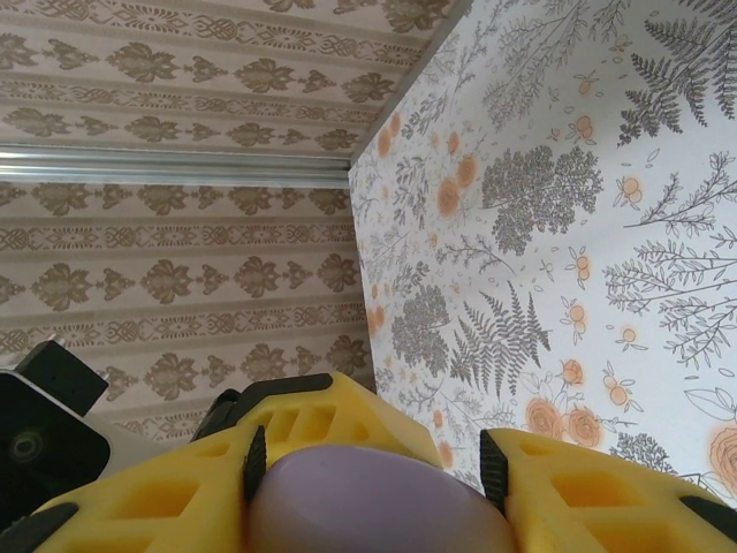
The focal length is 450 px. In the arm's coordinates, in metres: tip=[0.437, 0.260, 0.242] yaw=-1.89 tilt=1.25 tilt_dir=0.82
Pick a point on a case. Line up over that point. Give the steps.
Case: pixel (380, 507)
Spot straight below the gripper: (397, 444)
Offset right in the picture ≈ 0.023 m (measured parallel to the ground, though from here the point appears left of the landing spot)
Offset up in the picture ≈ 0.000 m
Picture right, in the arm's axes = (cos(yaw), sin(yaw)) = (cos(-1.89), sin(-1.89)) = (-0.314, -0.949)
Picture up, in the arm's axes = (-sin(yaw), cos(yaw)) = (0.949, -0.314)
Move = offset right * picture right + offset up * picture up = 0.023 * (-0.314, -0.949) + 0.000 * (0.949, -0.314) = (-0.007, -0.022) m
New position = tip + move = (0.437, 0.260) + (-0.007, -0.022) = (0.430, 0.238) m
Distance to move = sqrt((-0.007)^2 + (-0.022)^2) = 0.023 m
Lined up already (within 0.02 m)? 0.023 >= 0.02, so no
